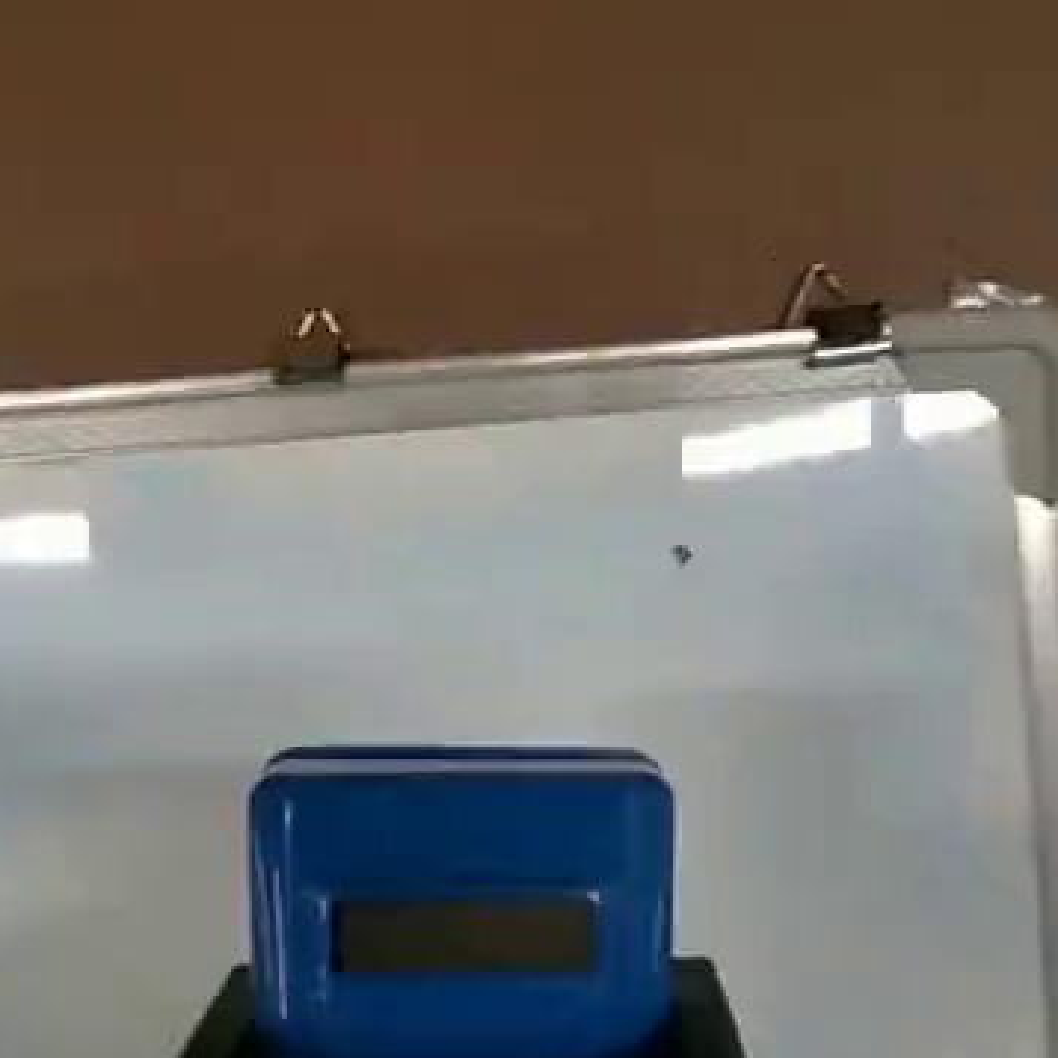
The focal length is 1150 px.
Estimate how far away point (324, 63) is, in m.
0.264
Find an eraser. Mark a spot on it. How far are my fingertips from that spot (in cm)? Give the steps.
Where the fingertips would meet: pixel (480, 1000), depth: about 15.6 cm
Eraser: pixel (457, 985), depth: about 12.7 cm
Ahead = object depth - fingertip depth = 12.7 - 15.6 = -2.9 cm
Right of the fingertips: about -0.1 cm
Down from the fingertips: about -1.2 cm
Straight-line distance = sqrt(ahead^2 + right^2 + down^2) = sqrt((-2.9)^2 + (-0.1)^2 + (-1.2)^2) = 3.1 cm
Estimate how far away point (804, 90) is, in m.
0.266
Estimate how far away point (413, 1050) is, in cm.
12.7
